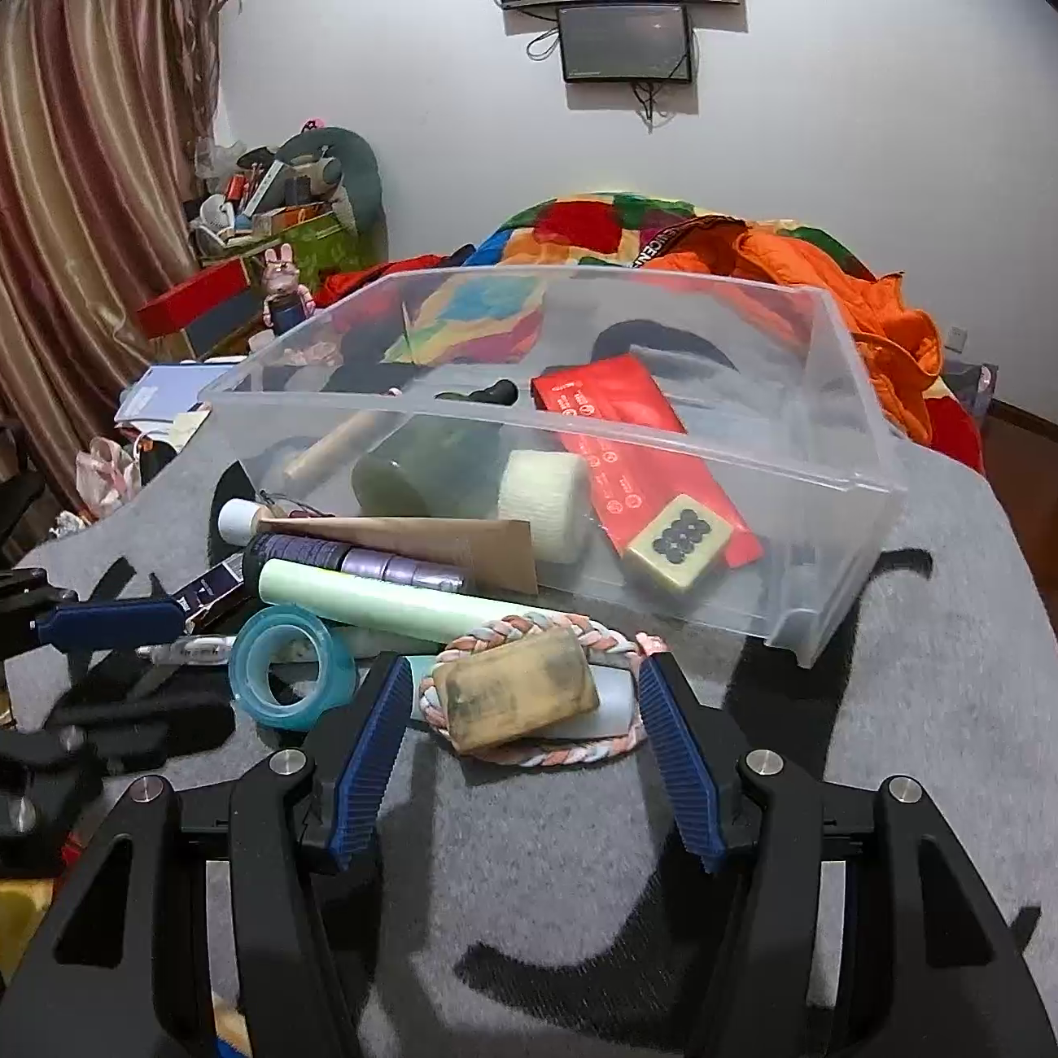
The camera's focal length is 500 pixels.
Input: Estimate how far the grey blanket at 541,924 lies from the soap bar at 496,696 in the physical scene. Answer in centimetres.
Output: around 6.2 cm
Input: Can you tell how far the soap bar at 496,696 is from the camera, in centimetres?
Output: around 12.3 cm
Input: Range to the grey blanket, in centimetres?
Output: around 9.8 cm
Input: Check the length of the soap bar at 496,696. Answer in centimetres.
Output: around 3.9 cm
